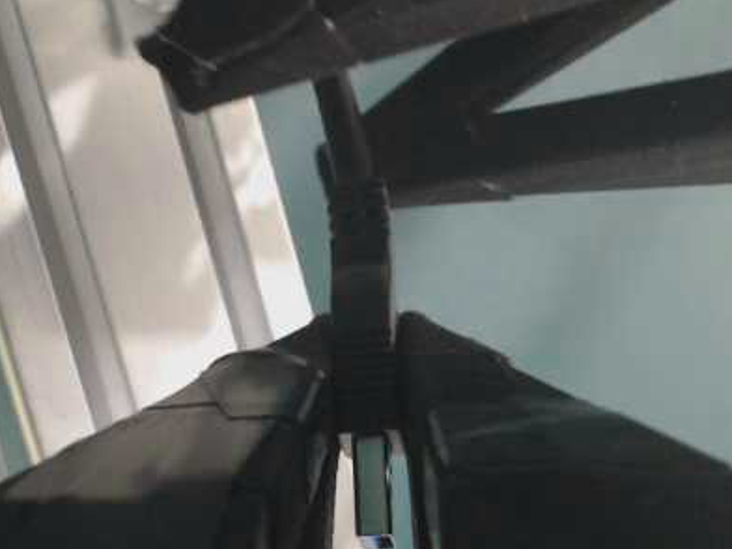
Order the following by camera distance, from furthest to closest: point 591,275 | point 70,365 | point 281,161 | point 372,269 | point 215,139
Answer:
point 591,275, point 281,161, point 215,139, point 70,365, point 372,269

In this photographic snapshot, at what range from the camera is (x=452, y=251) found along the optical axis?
0.925 feet

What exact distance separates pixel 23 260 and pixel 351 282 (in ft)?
0.190

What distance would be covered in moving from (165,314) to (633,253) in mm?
171

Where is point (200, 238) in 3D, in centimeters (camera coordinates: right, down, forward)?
(-2.8, -0.6, 20.3)

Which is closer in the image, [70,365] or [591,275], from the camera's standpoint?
[70,365]

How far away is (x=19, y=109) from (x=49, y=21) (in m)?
0.015

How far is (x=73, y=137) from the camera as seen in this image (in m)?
0.190

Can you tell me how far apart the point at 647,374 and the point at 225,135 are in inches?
6.51

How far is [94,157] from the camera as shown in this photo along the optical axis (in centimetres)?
19.2

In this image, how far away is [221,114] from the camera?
0.678 feet

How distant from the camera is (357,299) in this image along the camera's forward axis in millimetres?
153

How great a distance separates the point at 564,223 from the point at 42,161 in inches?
6.35

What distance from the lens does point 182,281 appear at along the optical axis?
200 millimetres

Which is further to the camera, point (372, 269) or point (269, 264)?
point (269, 264)

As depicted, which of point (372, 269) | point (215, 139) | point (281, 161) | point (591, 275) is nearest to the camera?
point (372, 269)

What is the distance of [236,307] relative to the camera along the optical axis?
0.686ft

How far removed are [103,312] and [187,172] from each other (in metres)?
0.031

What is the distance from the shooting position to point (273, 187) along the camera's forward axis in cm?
21.3

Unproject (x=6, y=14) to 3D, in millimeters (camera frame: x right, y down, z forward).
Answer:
(-55, -40, 185)

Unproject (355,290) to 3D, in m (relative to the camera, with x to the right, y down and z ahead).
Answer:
(-0.001, 0.002, 0.154)

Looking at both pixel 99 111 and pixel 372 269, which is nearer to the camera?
pixel 372 269

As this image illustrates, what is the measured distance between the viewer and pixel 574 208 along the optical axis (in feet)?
1.032
